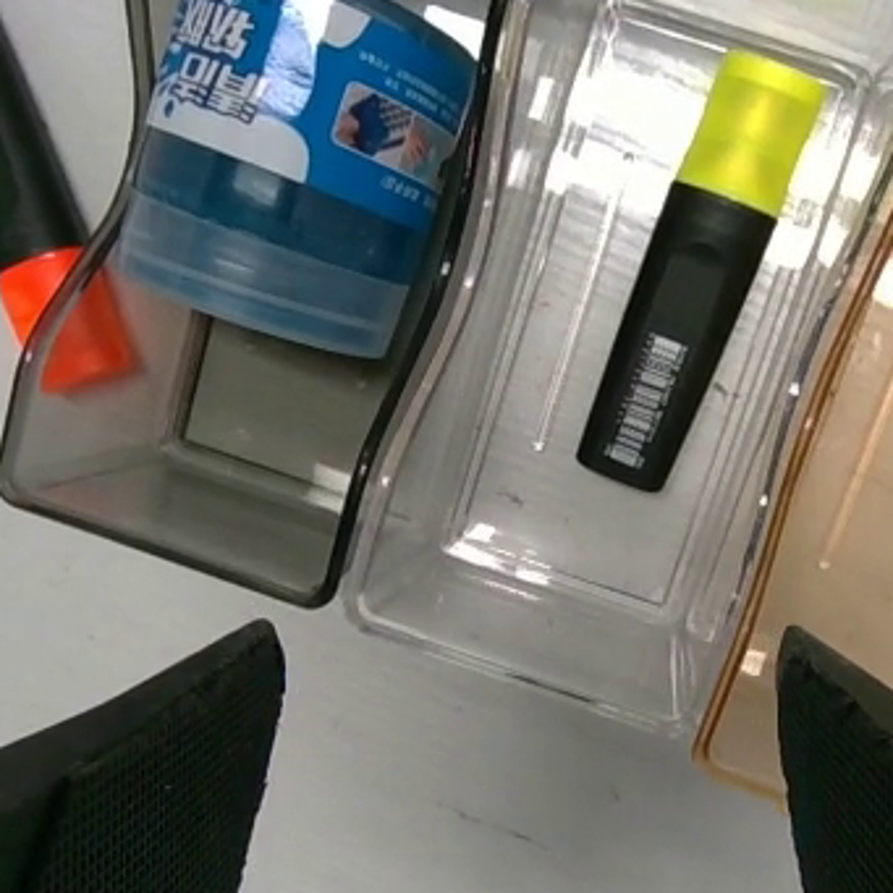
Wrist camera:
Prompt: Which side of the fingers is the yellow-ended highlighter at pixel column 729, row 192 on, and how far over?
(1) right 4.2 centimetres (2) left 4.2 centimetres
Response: (1)

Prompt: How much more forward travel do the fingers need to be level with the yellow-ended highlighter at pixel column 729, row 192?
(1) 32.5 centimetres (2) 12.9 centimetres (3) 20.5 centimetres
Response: (2)

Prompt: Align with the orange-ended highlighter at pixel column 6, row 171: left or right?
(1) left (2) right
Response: (1)

